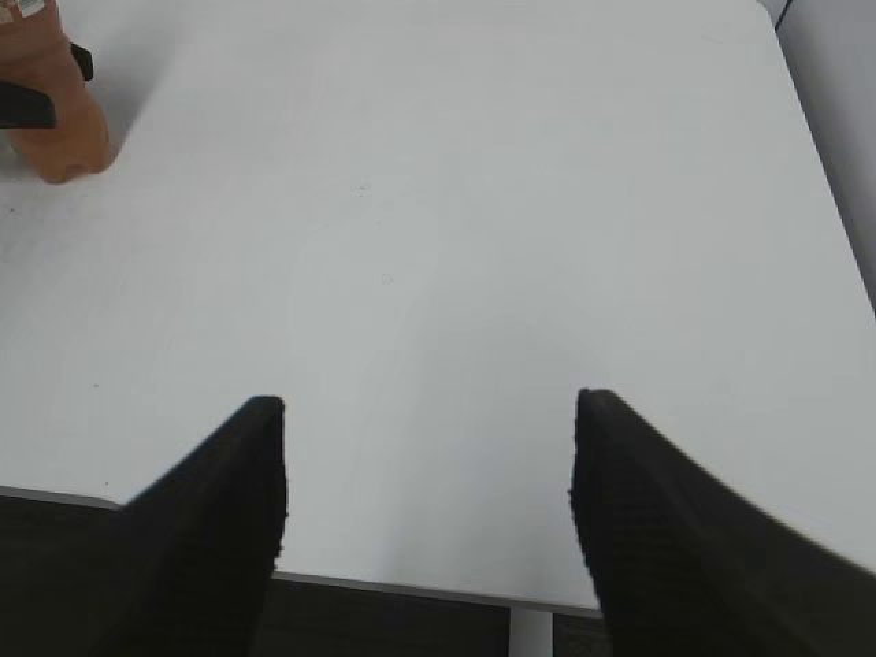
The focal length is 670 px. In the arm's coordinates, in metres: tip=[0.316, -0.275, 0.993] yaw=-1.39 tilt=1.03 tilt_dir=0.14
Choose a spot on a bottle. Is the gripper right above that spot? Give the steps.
Bottle: at (37, 62)
Going straight down, the gripper lands at: (397, 652)
Error right in the image ~ -0.220 m
Error up in the image ~ 0.305 m
Image right, in the arm's axes = (cos(yaw), sin(yaw)) = (cos(-1.39), sin(-1.39)) = (0.180, -0.984)
Image up, in the arm's axes = (-sin(yaw), cos(yaw)) = (0.984, 0.180)
Move = error right * image right + error up * image up = -0.220 * (0.180, -0.984) + 0.305 * (0.984, 0.180) = (0.261, 0.271) m
Goal = tip + move = (0.316, -0.275) + (0.261, 0.271) = (0.577, -0.004) m
Length of the move = sqrt(0.261**2 + 0.271**2) = 0.376 m
Lined up (within 0.02 m)? 0.376 >= 0.02, so no
